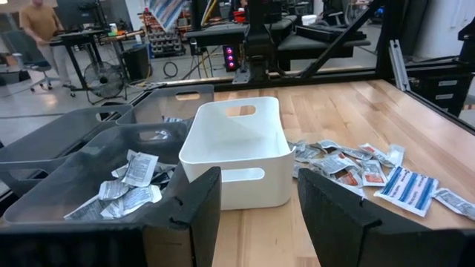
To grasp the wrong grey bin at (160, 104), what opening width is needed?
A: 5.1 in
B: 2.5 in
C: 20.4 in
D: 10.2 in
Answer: B
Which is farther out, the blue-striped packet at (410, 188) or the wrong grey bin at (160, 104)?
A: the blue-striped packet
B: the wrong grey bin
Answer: B
